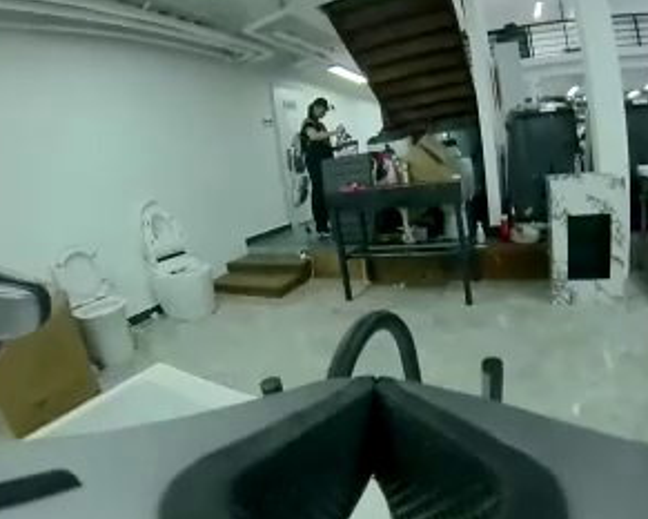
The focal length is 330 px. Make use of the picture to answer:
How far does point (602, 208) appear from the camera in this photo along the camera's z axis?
5.013 feet

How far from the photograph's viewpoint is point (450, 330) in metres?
1.887

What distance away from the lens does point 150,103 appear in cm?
284.9

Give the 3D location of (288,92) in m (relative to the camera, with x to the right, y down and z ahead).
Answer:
(-0.560, -2.369, 4.476)

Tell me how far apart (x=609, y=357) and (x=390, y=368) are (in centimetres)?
108.6

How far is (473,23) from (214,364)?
3.331m

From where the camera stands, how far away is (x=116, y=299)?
2307 mm

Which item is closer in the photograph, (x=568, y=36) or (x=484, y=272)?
(x=484, y=272)

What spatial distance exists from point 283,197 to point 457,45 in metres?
2.898

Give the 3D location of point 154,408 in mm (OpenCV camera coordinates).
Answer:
(-409, 360, 763)

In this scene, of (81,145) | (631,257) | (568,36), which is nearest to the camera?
(631,257)

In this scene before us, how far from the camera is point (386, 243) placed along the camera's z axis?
2.713 meters

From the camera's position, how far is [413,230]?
101.29 inches

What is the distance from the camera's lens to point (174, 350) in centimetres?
231.5

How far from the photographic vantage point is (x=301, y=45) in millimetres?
3554

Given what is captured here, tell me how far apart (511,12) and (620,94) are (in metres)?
6.361

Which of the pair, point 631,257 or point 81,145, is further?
point 81,145

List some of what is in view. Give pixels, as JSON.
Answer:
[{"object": "spout", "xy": [377, 319]}]
